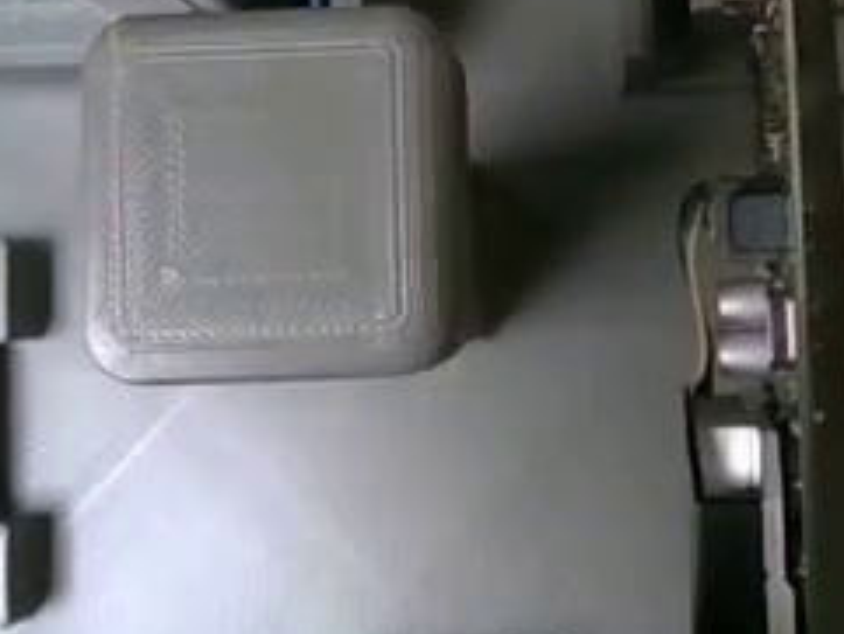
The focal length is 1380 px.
Image-space vertical direction needed to move the rounded grey plastic block near <274, 194> onto the gpu: up or down?

Down

If the gpu were picked up and set down at the rounded grey plastic block near <274, 194>, which way would it have moved across the image: left or right?

Left

Relative to where the gpu is, is the rounded grey plastic block near <274, 194> closer to the lens or farther from it?

Closer

Is the 1.3 cm finger gap too small to fit the rounded grey plastic block near <274, 194>? True or false?

True

